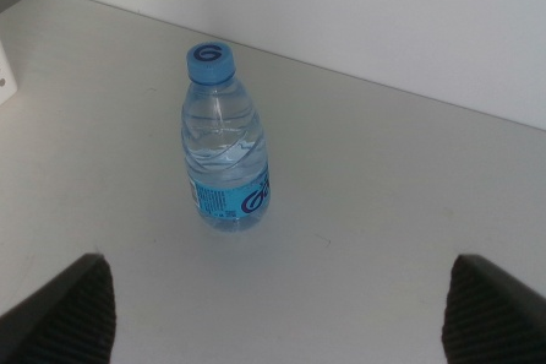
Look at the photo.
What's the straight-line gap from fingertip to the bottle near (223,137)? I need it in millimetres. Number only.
279

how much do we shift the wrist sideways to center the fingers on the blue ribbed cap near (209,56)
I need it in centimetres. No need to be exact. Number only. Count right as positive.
-4

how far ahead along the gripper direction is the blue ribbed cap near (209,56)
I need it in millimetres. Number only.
263

